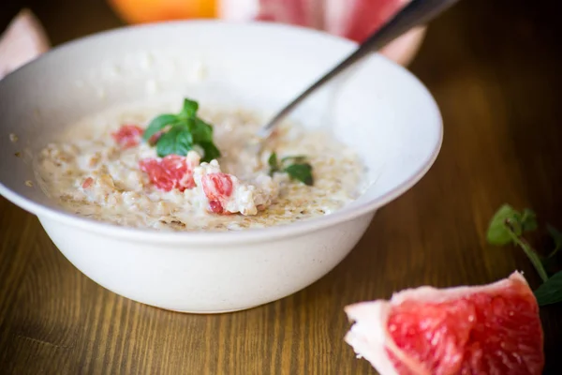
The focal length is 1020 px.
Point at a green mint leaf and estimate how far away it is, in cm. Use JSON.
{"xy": [500, 226], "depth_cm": 39.4}
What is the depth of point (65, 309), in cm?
36.7
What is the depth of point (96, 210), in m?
0.357
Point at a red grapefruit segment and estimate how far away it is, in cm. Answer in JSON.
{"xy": [170, 172], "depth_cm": 37.5}
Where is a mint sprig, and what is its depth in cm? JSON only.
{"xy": [182, 133], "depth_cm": 38.5}
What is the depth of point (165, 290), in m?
0.340
